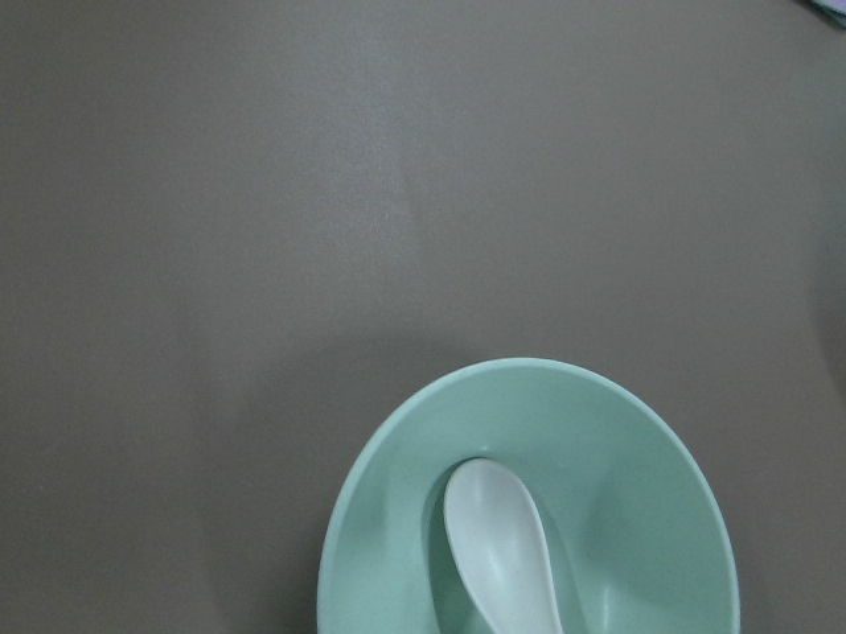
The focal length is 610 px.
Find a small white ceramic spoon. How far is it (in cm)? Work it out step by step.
Location: (495, 528)
Edges: (455, 562), (545, 539)
Apparent span = √((545 − 455)² + (562 − 539)²) = 93 px
Actual span ≈ 3.4 cm
Distance from the camera = focal length × actual span / apparent span = 610 × 3.4 / 93 = 22.3 cm
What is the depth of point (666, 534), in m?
0.212
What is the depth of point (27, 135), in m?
0.225
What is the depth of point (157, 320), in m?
0.219
